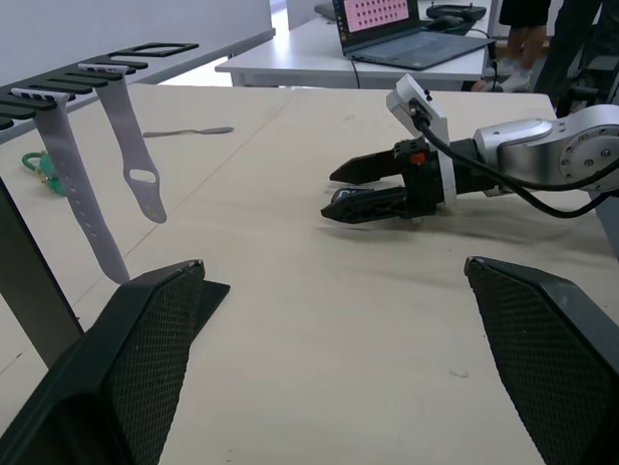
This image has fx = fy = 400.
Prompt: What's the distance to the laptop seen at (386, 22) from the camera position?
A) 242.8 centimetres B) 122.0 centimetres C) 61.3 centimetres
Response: B

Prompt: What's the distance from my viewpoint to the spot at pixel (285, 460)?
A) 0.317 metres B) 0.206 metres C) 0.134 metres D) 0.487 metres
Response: B

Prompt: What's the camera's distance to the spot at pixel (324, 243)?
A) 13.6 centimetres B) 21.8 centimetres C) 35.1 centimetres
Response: C

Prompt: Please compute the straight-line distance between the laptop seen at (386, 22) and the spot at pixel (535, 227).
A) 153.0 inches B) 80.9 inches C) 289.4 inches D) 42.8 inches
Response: D

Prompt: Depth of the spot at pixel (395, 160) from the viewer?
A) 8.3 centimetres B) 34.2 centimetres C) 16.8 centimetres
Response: B

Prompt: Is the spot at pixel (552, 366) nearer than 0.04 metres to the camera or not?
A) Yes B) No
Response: B

